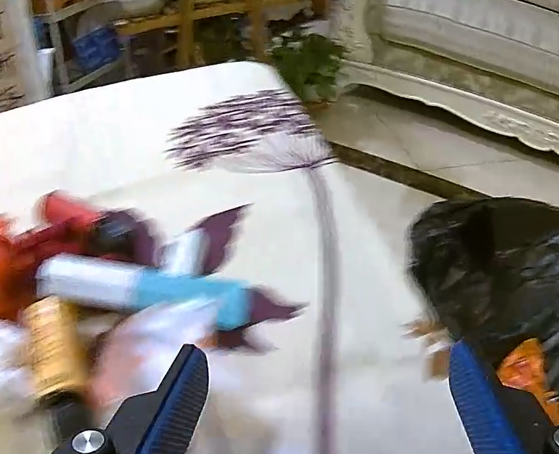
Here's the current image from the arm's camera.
[INFO] the sofa seen at <555, 43> distance from lens: 111.8 cm
[INFO] viewer distance to the white-and-turquoise tube seen at <148, 290>: 18.7 cm
[INFO] range the cream tabletop seen at <46, 159> to the point at <507, 256>: 40.9 cm
[INFO] camera-to-amber bottle seen at <55, 351> distance: 16.5 cm
[INFO] range to the point at <486, 154>: 141.2 cm
[INFO] depth at the point at <105, 147>: 32.2 cm
